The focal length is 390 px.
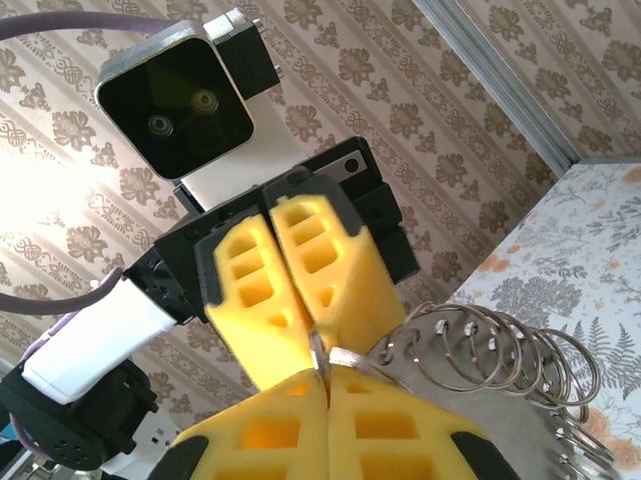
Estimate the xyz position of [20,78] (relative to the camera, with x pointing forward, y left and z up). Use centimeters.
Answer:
(62.7, 49.1, 26.2)

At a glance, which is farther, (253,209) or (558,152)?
(558,152)

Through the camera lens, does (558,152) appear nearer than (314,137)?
No

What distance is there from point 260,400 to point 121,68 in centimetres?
11.2

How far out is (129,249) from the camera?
0.706 metres

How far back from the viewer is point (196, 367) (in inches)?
30.04

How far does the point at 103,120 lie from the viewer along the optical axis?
0.661m

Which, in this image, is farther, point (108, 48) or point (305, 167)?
point (108, 48)

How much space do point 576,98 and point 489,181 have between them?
203 millimetres

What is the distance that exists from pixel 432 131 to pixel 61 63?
25.84 inches

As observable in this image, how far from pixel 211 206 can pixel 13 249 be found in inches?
27.85

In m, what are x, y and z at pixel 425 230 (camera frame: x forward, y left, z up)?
(0.789, -0.205, 0.019)

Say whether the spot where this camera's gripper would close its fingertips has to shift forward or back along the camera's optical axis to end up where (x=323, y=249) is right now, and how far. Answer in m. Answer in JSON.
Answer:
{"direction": "forward", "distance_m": 0.024}

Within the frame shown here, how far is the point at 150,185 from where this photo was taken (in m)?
0.693

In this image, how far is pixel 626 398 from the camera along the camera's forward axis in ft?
1.299

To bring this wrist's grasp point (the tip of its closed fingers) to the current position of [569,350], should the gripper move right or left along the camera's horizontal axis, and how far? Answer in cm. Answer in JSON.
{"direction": "right", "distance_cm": 30.4}

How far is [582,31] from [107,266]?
85.2 cm

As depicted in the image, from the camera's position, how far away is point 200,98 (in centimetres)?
13.5

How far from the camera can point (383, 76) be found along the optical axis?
72.3cm

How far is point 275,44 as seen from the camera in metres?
0.685

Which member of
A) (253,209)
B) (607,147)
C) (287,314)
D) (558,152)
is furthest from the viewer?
(558,152)

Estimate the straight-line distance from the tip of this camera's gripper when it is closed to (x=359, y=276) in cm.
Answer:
3.0

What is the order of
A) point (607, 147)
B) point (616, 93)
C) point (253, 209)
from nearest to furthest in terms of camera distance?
point (253, 209) < point (616, 93) < point (607, 147)

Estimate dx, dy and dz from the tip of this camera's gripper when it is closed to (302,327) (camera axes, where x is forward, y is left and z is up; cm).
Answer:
(0.6, 0.6, 1.3)

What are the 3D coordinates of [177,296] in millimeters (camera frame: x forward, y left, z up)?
(265, 99, -39)

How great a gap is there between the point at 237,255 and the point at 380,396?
74 millimetres

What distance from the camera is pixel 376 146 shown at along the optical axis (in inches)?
29.30
